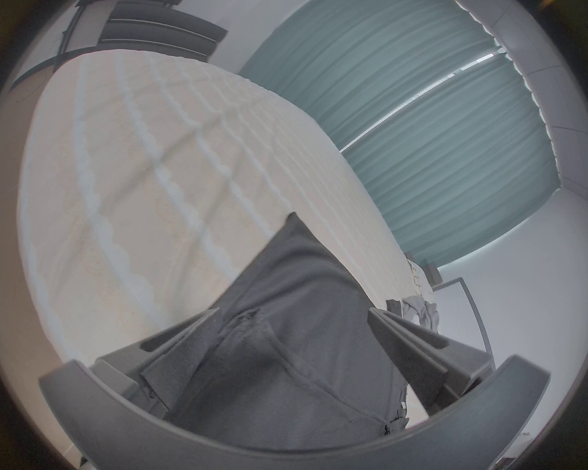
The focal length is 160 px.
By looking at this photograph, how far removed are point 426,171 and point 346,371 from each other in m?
1.731

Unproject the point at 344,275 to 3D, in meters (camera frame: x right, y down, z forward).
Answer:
(0.097, 0.076, 0.287)

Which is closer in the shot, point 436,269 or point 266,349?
point 266,349

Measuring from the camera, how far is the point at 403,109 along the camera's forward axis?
101.1cm

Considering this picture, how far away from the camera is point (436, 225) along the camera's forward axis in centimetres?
131.9

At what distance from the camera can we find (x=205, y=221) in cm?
14.9

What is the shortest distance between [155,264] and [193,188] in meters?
0.092

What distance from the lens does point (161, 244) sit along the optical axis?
0.360 feet

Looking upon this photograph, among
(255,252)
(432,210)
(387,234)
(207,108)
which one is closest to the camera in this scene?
(255,252)

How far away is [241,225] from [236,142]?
0.164 m

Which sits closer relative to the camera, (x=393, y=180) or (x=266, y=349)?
(x=266, y=349)

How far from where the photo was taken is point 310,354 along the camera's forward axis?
0.161 m

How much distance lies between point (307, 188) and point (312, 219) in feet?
0.278

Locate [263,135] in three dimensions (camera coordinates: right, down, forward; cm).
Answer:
(-6.8, -22.6, 32.1)

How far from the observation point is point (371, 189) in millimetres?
1465

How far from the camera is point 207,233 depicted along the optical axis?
0.481ft

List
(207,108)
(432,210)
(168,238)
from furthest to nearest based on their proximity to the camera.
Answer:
(432,210), (207,108), (168,238)

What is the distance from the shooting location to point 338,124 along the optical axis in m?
1.321

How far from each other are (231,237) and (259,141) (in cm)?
23.5

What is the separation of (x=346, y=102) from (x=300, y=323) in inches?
70.24

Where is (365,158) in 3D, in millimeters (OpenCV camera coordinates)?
(693, -739, 1364)

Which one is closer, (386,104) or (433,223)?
(386,104)

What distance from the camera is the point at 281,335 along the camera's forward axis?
0.147 meters
